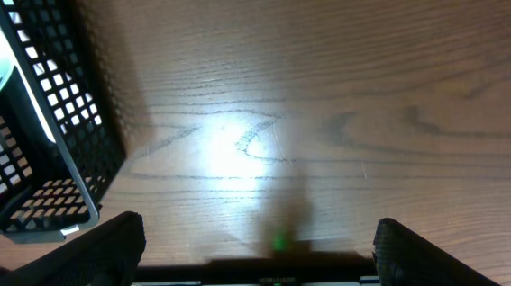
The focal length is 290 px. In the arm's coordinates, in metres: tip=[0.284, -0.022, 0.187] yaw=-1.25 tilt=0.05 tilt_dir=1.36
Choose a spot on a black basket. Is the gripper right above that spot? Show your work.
Black basket: pixel (41, 178)
Spot straight below the gripper: (267, 84)
Gap right in the picture ≈ -0.251 m
Gap up in the picture ≈ -0.109 m
Picture right, in the arm's axes = (cos(yaw), sin(yaw)) = (cos(-1.25), sin(-1.25)) = (0.315, -0.949)
Picture up, in the arm's axes = (-sin(yaw), cos(yaw)) = (0.949, 0.315)
Move = gap right × picture right + gap up × picture up = -0.251 × (0.315, -0.949) + (-0.109) × (0.949, 0.315) = (-0.183, 0.204) m
Target = tip + move = (0.284, -0.022) + (-0.183, 0.204) = (0.101, 0.182) m
Distance to move = √((-0.183)² + 0.204²) = 0.274 m
Lined up (within 0.02 m)? 0.274 ≥ 0.02, so no
